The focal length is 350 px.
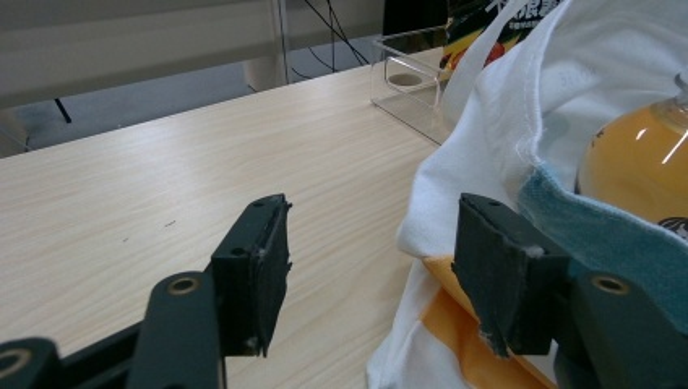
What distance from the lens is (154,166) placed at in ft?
1.125

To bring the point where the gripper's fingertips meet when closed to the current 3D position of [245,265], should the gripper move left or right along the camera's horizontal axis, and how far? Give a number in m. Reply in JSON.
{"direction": "left", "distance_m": 0.029}

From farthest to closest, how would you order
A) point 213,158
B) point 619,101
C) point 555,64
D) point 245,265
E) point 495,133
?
point 213,158 > point 619,101 > point 555,64 > point 495,133 > point 245,265

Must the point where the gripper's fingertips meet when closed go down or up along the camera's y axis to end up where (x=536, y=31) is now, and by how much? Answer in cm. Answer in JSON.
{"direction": "up", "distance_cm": 7.2}

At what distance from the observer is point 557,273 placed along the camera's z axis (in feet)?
0.225

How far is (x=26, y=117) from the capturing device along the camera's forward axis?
1759 mm

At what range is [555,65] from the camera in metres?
0.236

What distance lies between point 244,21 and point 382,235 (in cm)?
143.7

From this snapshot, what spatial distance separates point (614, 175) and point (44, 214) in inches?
15.05

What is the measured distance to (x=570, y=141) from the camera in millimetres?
274

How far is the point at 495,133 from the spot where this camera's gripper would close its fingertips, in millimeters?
56

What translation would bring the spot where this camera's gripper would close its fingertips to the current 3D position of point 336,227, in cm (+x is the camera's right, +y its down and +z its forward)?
(-1.6, 1.8, 16.2)

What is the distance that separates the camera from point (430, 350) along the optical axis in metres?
0.174

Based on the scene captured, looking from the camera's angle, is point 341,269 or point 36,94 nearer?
point 341,269

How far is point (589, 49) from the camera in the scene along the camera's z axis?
239 mm

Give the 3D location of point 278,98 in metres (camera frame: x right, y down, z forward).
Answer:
(-0.087, -0.128, 0.465)

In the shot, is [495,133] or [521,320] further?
[495,133]

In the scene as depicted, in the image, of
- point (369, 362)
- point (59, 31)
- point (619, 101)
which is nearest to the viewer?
point (369, 362)

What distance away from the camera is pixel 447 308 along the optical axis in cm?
18.3

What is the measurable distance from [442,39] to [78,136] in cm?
177.6

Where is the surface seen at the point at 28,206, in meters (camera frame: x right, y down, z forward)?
(-0.268, 0.010, 0.297)

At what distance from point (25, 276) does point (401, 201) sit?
0.278 m

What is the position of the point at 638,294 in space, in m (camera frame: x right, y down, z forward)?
(0.052, 0.017, 0.062)

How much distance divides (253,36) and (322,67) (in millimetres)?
639

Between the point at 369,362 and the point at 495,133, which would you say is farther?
the point at 369,362

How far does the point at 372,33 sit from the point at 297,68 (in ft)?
1.602

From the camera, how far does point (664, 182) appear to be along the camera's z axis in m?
0.114
